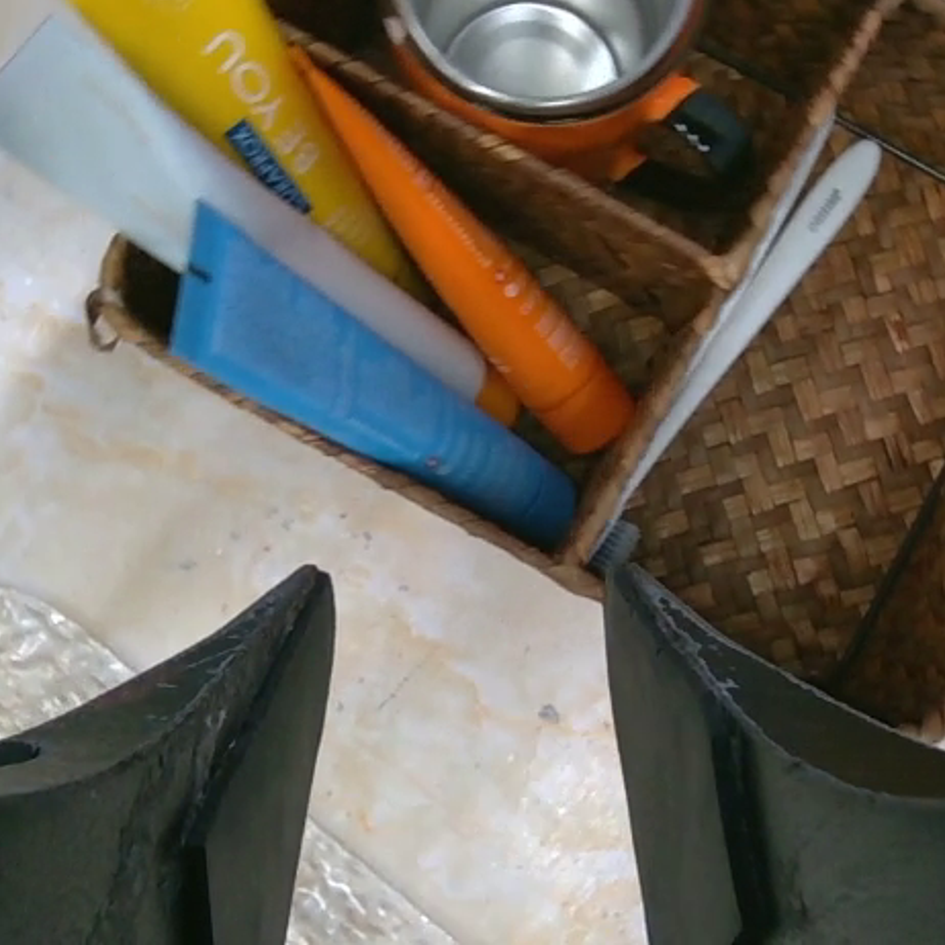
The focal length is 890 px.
To tow the orange mug farther from the blue tube at pixel [264, 332], which way should the robot drag it, left or right?
right
If the goal is to get the blue tube at pixel [264, 332] nearer the photo's vertical midline, should I tap its right or left side?
left
Which of the orange mug or the yellow-to-orange tube at pixel [547, 361] sits with a smaller gap to the image's lower border?
the yellow-to-orange tube
If you slide a card upward over the picture from the bottom, which of the yellow-to-orange tube at pixel [547, 361] or the orange mug disappears sooner?
the yellow-to-orange tube
